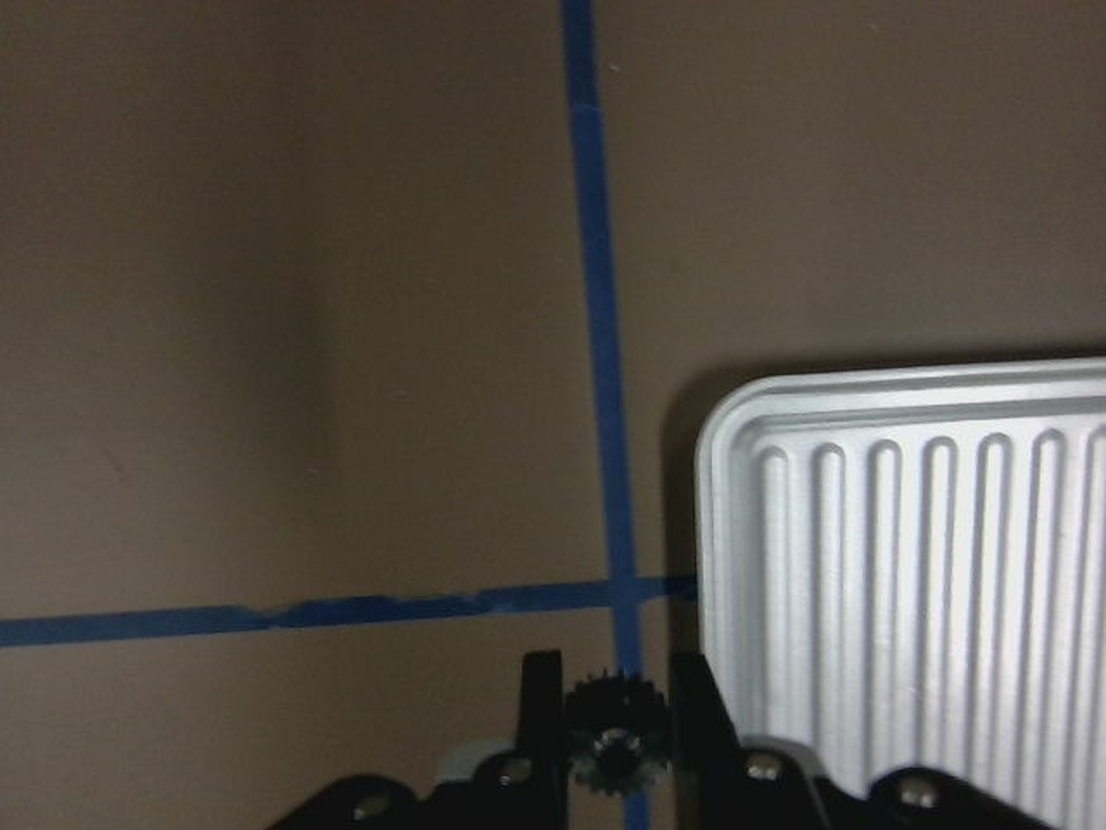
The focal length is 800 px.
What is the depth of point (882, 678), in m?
0.299
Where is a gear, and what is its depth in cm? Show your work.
Location: (616, 716)
Opposite edges: (569, 734), (667, 734)
Size in the image = 667 − 569 = 98 px
Physical size ≈ 1.7 cm
Distance = focal length × physical size ÷ size in the image = 800 × 1.7 ÷ 98 = 13.9 cm
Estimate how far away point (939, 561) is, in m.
0.292
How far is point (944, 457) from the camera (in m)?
0.284
